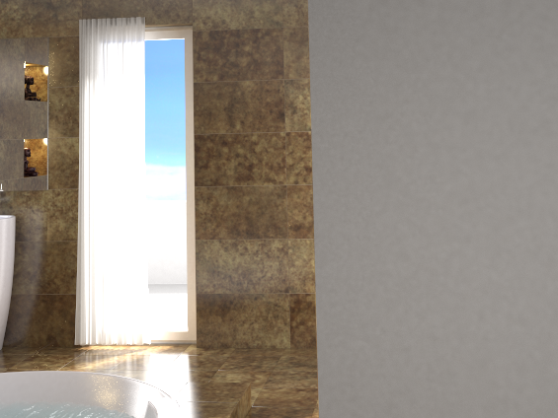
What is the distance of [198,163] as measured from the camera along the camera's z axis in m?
5.90

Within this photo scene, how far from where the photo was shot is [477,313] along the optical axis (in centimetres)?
191

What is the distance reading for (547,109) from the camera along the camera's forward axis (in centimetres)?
184

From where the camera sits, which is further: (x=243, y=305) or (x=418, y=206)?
(x=243, y=305)

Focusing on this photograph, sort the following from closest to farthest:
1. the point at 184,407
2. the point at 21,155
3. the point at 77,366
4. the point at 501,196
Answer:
the point at 501,196 < the point at 184,407 < the point at 77,366 < the point at 21,155

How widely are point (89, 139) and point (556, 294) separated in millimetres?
4571

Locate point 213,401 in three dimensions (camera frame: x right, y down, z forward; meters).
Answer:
(-0.31, 0.92, 4.43)

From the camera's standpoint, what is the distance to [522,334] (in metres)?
1.90

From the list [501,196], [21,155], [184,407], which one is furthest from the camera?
[21,155]

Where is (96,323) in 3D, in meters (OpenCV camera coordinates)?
(-1.24, 0.75, 6.08)

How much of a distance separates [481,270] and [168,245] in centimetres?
694

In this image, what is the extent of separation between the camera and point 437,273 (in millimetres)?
1916

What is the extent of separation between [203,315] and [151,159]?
15.2 metres

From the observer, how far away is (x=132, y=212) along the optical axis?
5.96 m

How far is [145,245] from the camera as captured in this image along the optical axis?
601cm

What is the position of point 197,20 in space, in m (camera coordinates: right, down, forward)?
(-0.57, -1.30, 5.82)

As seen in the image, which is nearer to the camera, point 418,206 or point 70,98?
point 418,206

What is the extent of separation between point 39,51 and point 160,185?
49.3ft

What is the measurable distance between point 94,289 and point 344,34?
14.6ft

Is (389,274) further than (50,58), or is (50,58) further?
(50,58)

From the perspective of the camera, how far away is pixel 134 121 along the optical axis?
19.5ft

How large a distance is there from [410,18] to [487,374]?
31.1 inches

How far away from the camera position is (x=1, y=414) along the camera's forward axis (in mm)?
4480
